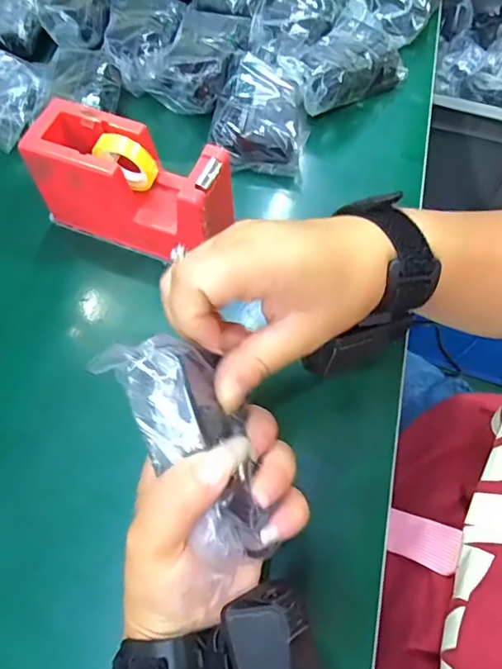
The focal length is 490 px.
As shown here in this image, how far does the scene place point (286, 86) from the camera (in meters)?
0.393

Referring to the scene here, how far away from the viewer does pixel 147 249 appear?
0.354 meters

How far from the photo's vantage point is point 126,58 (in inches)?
16.36

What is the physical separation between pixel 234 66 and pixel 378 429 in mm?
303

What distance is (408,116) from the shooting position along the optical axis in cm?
41.5

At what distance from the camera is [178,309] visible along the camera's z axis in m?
0.192

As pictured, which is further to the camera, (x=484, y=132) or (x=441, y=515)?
(x=484, y=132)

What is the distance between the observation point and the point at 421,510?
35.8 centimetres

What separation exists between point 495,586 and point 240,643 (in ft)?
0.354

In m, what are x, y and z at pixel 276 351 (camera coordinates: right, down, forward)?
(0.011, 0.008, 0.217)

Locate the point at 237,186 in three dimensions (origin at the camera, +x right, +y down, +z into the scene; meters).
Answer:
(-0.011, -0.121, 0.400)

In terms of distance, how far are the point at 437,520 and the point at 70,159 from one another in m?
0.342

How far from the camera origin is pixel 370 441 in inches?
12.07

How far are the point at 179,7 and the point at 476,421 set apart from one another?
45.0 centimetres

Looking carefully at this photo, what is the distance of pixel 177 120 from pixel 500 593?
1.326 feet

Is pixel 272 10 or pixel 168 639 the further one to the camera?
pixel 272 10

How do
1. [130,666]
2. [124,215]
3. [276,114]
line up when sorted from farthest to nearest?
[276,114] > [124,215] > [130,666]

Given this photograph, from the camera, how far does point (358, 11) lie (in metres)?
0.437

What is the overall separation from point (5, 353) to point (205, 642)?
1.148 ft

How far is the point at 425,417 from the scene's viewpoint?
451mm

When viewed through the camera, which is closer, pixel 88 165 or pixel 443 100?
pixel 88 165

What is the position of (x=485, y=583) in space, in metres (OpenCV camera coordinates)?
(0.100, 0.107, 0.210)

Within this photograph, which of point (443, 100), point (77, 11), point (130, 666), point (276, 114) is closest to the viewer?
point (130, 666)
